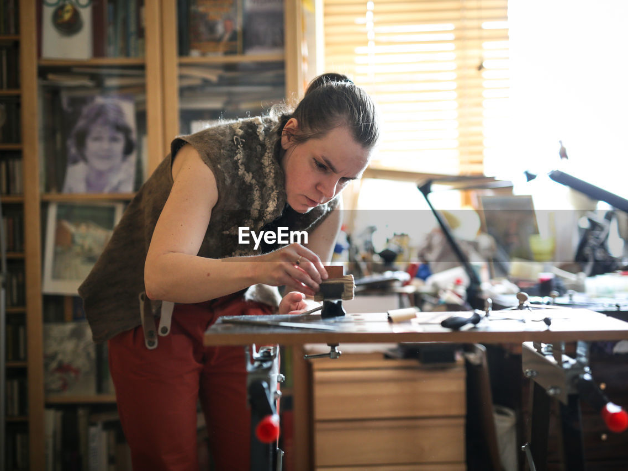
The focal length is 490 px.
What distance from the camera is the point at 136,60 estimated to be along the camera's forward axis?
1739mm

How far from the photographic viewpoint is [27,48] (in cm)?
168

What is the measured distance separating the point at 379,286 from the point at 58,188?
45.7 inches

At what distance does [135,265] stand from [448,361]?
930mm

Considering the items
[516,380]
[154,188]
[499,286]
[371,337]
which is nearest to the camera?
[371,337]

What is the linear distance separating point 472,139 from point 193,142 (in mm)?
1519

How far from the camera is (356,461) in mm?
1457

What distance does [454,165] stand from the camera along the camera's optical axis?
215 centimetres

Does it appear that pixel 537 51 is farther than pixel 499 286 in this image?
Yes

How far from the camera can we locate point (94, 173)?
1.75 meters

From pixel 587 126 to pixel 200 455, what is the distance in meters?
1.88

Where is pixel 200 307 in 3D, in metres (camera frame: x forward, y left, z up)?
(1.09, 0.25, -0.16)

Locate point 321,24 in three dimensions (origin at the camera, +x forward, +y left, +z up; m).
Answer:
(2.15, -0.03, 0.92)

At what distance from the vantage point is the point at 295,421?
1605mm

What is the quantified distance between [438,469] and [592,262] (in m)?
0.80

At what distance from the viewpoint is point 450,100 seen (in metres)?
2.12

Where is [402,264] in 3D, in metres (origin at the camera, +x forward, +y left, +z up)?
(2.02, -0.37, -0.12)

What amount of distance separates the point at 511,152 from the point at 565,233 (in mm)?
412

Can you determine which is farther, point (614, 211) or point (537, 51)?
point (537, 51)

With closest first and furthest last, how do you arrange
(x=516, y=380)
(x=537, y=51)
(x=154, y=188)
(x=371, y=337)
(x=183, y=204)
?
(x=371, y=337) < (x=183, y=204) < (x=154, y=188) < (x=516, y=380) < (x=537, y=51)

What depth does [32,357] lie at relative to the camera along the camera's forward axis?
1699 mm

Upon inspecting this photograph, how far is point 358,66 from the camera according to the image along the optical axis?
7.10 ft

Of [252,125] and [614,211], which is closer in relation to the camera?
[252,125]
